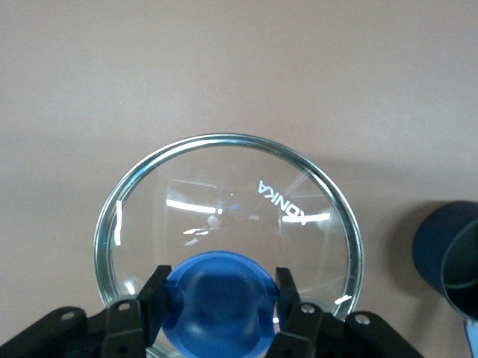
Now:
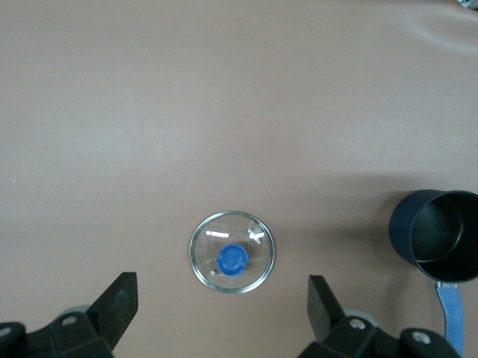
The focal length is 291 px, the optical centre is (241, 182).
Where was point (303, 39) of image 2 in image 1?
out of view
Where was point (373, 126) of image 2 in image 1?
[411, 115]
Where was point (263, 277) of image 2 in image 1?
hidden
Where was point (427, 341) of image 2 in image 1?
on the gripper
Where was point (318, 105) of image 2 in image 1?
[342, 82]
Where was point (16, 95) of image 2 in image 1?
out of view
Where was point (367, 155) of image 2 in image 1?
[398, 152]
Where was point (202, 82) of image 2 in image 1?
[194, 40]
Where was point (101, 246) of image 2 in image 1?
[61, 237]
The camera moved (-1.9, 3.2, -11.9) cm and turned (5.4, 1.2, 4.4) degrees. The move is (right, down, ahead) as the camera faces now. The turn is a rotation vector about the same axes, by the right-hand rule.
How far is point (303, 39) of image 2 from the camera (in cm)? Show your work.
Same point in image 1: out of view, so can't triangulate
Depth by eye ≈ 56.8 cm
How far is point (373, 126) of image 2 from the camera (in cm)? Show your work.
Same point in image 1: (411, 115)
Lens distortion: small
With the camera's turn undone = (411, 115) rotated by (-5.4, -1.2, -4.4) degrees = (395, 132)
Shift in x = 395 − 373 = 22 px
Pixels from centre = 395 − 241 = 154 px
Depth = (focal length × move right − pixels from centre × move ahead) ÷ shift = (291 × (-1.9) − 154 × (-11.9)) ÷ 22 = (-552.9 − (-1832.6)) ÷ 22 = 1279.7 ÷ 22 = 58.2 cm
